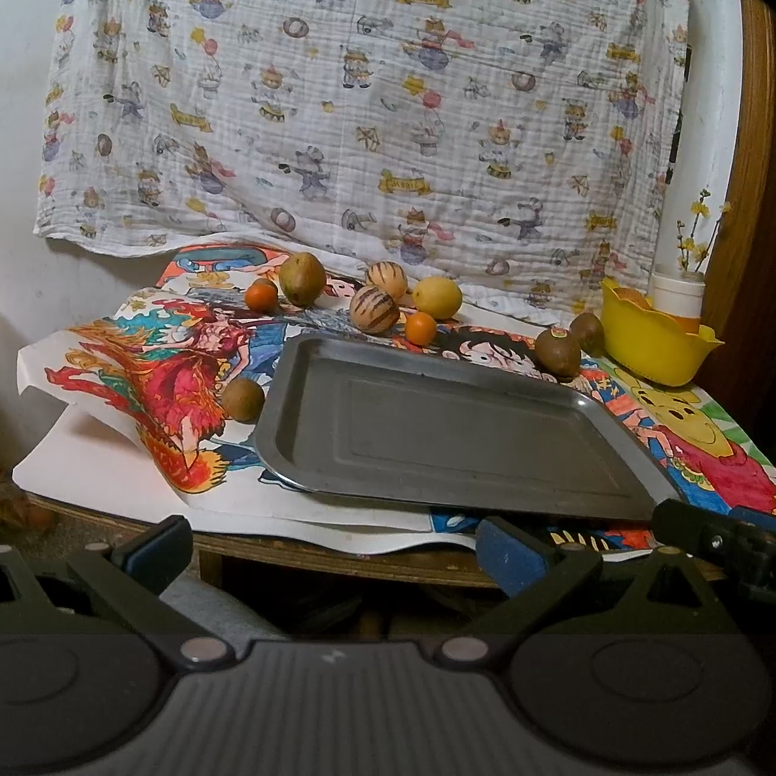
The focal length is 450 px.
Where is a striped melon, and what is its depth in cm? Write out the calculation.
Pixel: (375, 310)
Endpoints: (355, 293), (389, 327)
Size in pixels = sqrt((389 - 355)^2 + (327 - 293)^2) = 48 px
True size ≈ 4.8 cm
Distance = focal length * true size / size in pixels = 450 * 4.8 / 48 = 45.0 cm
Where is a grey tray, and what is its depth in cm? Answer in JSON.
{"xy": [355, 419], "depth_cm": 29.9}
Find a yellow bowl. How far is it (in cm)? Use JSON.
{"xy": [645, 340], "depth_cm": 48.2}
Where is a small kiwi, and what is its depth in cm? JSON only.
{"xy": [555, 349], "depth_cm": 44.9}
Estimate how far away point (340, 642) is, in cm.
6.0
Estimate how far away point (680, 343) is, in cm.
44.7
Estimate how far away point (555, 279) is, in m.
0.600
